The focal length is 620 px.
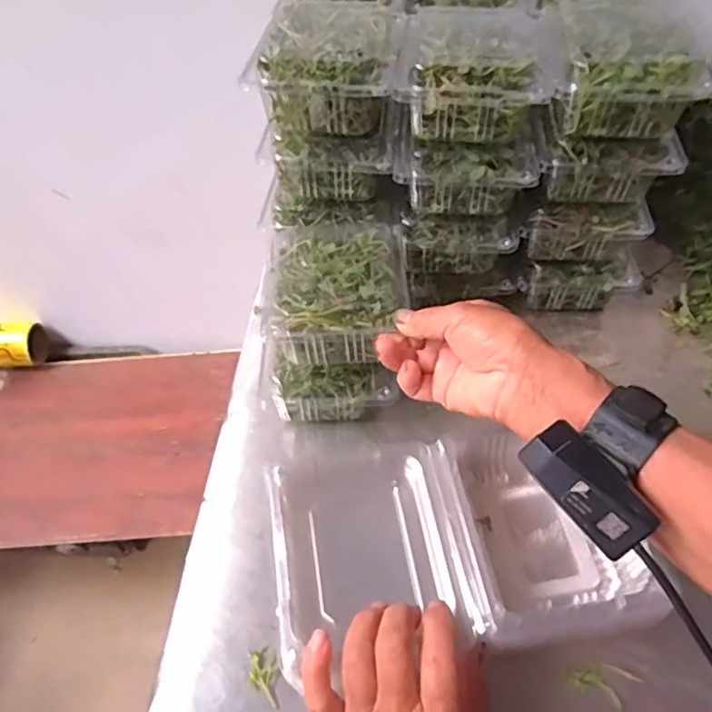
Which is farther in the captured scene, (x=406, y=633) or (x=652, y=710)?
(x=652, y=710)

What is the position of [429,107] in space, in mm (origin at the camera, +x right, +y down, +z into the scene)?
(55, -188, 471)

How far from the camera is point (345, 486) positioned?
0.432 metres

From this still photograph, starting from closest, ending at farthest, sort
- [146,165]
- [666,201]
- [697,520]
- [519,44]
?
[697,520] < [519,44] < [666,201] < [146,165]

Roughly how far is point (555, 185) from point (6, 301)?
118.1cm

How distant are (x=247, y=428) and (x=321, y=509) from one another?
0.146 metres

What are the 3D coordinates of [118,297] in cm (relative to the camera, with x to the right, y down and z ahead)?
(-48.6, -12.0, 127.3)

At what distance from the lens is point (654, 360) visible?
574 mm

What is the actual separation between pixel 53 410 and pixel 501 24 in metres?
1.051

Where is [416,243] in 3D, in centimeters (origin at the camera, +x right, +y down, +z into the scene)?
(5.4, -10.0, 55.4)

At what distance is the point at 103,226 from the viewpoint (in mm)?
1195

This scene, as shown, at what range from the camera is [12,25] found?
905mm

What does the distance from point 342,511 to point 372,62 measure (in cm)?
32.9

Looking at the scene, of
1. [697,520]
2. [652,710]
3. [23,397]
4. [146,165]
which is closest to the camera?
[697,520]

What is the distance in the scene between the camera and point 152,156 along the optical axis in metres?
1.080

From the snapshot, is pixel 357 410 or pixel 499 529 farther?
pixel 357 410

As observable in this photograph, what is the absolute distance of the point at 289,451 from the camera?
55.3 cm

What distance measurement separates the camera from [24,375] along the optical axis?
4.097 feet

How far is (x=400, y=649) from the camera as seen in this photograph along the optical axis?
0.328 metres

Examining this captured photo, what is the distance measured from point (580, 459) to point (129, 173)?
102.3 centimetres

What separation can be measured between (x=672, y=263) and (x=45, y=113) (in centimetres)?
98.4

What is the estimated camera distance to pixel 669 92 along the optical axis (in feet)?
1.448

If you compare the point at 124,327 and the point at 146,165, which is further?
the point at 124,327
